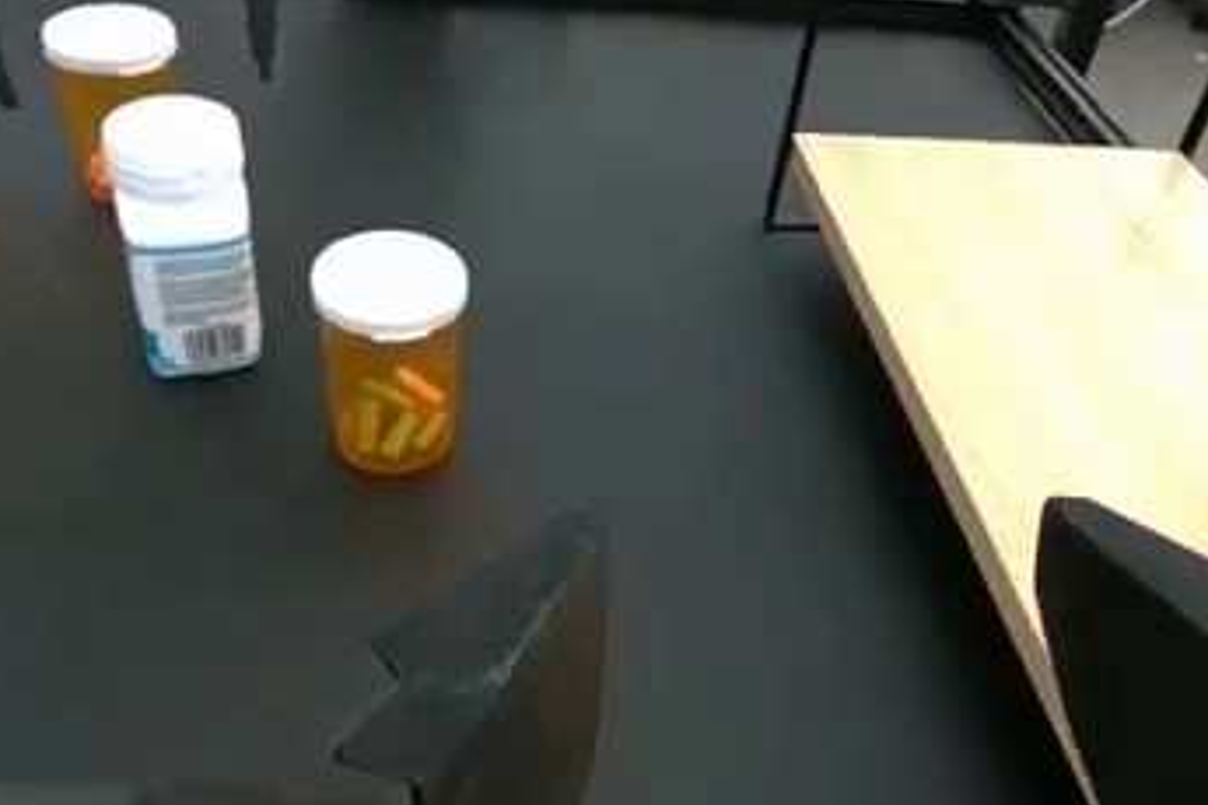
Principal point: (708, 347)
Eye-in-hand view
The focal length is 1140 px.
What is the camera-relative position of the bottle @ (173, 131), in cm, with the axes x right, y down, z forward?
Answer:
(-16.5, -6.7, 34.4)
